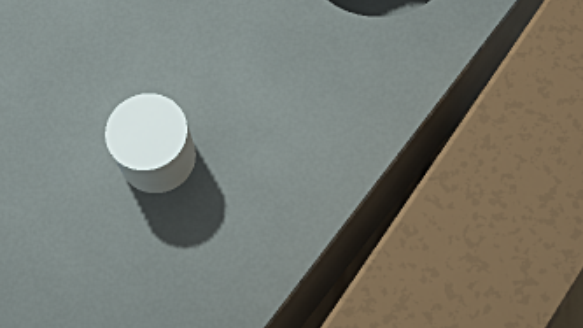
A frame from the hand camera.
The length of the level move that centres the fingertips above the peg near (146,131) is 5.2 centimetres.
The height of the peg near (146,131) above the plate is 1.2 centimetres.
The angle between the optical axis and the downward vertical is 21 degrees.
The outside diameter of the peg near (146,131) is 1.5 centimetres.
